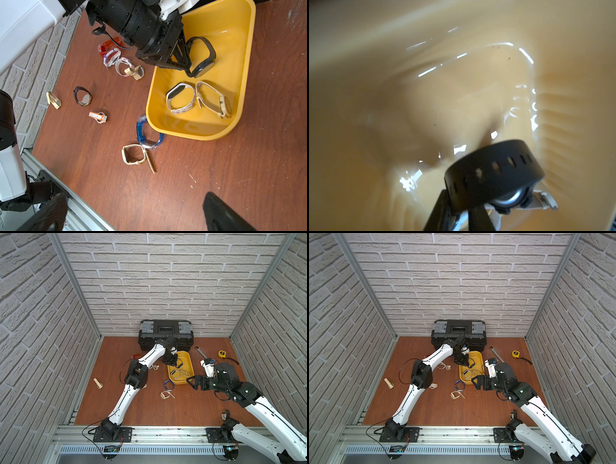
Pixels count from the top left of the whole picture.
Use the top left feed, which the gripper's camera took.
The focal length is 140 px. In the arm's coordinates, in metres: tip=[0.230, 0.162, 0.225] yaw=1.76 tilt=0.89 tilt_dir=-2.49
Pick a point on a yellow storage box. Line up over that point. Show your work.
Yellow storage box: pixel (229, 54)
Spot straight below the gripper: (191, 181)
Error right in the image ≈ 0.104 m
Error up in the image ≈ 0.235 m
Image right, in the arm's axes = (cos(yaw), sin(yaw)) = (cos(1.76), sin(1.76)) = (-0.188, 0.982)
Image up, in the arm's axes = (-sin(yaw), cos(yaw)) = (-0.982, -0.188)
Move = error right × image right + error up × image up = 0.104 × (-0.188, 0.982) + 0.235 × (-0.982, -0.188) = (-0.250, 0.058) m
Goal = tip + move = (0.230, 0.162) + (-0.250, 0.058) = (-0.020, 0.220) m
Distance to move = √((-0.250)² + 0.058²) = 0.257 m
Lined up already (within 0.02 m)? 0.257 ≥ 0.02, so no
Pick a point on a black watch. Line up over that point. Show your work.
Black watch: pixel (201, 54)
Spot straight below the gripper: (191, 181)
Error right in the image ≈ 0.052 m
Error up in the image ≈ 0.258 m
Image right, in the arm's axes = (cos(yaw), sin(yaw)) = (cos(1.76), sin(1.76)) = (-0.188, 0.982)
Image up, in the arm's axes = (-sin(yaw), cos(yaw)) = (-0.982, -0.188)
Move = error right × image right + error up × image up = 0.052 × (-0.188, 0.982) + 0.258 × (-0.982, -0.188) = (-0.263, 0.003) m
Goal = tip + move = (0.230, 0.162) + (-0.263, 0.003) = (-0.033, 0.165) m
Distance to move = √((-0.263)² + 0.003²) = 0.263 m
Lined up already (within 0.02 m)? 0.263 ≥ 0.02, so no
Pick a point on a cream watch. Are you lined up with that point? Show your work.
Cream watch: pixel (214, 101)
Spot straight below the gripper: (191, 181)
Error right in the image ≈ 0.063 m
Error up in the image ≈ 0.146 m
Image right, in the arm's axes = (cos(yaw), sin(yaw)) = (cos(1.76), sin(1.76)) = (-0.188, 0.982)
Image up, in the arm's axes = (-sin(yaw), cos(yaw)) = (-0.982, -0.188)
Move = error right × image right + error up × image up = 0.063 × (-0.188, 0.982) + 0.146 × (-0.982, -0.188) = (-0.155, 0.034) m
Goal = tip + move = (0.230, 0.162) + (-0.155, 0.034) = (0.075, 0.196) m
Distance to move = √((-0.155)² + 0.034²) = 0.159 m
Lined up (within 0.02 m)? 0.159 ≥ 0.02, so no
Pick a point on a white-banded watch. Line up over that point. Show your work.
White-banded watch: pixel (180, 98)
Spot straight below the gripper: (191, 181)
Error right in the image ≈ -0.004 m
Error up in the image ≈ 0.169 m
Image right, in the arm's axes = (cos(yaw), sin(yaw)) = (cos(1.76), sin(1.76)) = (-0.188, 0.982)
Image up, in the arm's axes = (-sin(yaw), cos(yaw)) = (-0.982, -0.188)
Move = error right × image right + error up × image up = -0.004 × (-0.188, 0.982) + 0.169 × (-0.982, -0.188) = (-0.165, -0.036) m
Goal = tip + move = (0.230, 0.162) + (-0.165, -0.036) = (0.065, 0.126) m
Distance to move = √((-0.165)² + (-0.036)²) = 0.169 m
Lined up already (within 0.02 m)? 0.169 ≥ 0.02, so no
